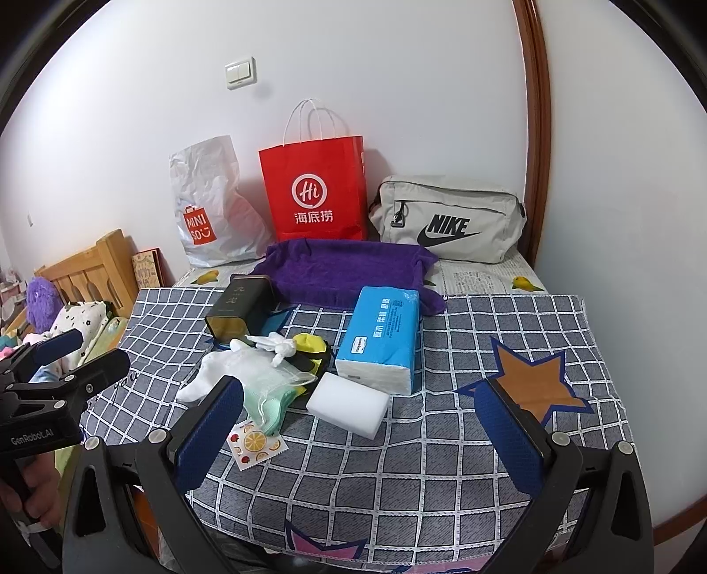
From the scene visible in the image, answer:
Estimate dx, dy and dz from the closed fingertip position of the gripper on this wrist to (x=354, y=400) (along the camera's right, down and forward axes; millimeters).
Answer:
(-6, 71, 151)

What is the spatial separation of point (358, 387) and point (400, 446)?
0.262 feet

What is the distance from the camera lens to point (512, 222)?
0.567 m

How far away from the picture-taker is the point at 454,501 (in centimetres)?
20.1

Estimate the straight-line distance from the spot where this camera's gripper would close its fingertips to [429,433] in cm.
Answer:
17.6

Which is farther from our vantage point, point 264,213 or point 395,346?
point 264,213

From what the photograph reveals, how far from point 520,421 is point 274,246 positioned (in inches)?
24.33

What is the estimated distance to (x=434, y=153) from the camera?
62.9cm

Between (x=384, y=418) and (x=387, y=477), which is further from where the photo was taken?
(x=384, y=418)

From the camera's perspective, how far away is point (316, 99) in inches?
21.93

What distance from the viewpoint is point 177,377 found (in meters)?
0.345

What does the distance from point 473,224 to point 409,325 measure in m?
0.344

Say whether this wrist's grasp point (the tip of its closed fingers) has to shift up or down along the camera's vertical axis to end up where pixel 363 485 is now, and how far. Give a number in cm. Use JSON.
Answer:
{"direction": "down", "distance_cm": 14.1}

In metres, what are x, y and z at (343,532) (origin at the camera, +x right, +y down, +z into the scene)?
(-0.015, 0.219, 0.187)

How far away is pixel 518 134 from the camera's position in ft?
1.842

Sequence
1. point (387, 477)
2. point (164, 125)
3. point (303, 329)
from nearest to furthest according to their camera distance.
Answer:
point (387, 477) < point (303, 329) < point (164, 125)

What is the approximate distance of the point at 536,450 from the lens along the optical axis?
0.187 feet

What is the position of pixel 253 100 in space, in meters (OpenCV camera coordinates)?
(-0.288, -0.545, 0.552)

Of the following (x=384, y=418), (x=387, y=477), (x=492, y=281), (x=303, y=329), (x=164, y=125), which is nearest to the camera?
(x=387, y=477)

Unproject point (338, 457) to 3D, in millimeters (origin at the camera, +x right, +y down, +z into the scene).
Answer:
(-23, 170, 260)

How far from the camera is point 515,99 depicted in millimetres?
501

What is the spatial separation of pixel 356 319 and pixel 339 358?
0.072 m

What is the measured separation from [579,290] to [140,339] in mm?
997

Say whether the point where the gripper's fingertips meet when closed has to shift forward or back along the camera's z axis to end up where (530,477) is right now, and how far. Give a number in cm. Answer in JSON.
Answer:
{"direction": "back", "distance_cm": 7.4}

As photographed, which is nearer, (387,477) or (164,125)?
(387,477)

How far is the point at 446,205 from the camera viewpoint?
55.8 centimetres

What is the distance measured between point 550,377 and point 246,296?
481 millimetres
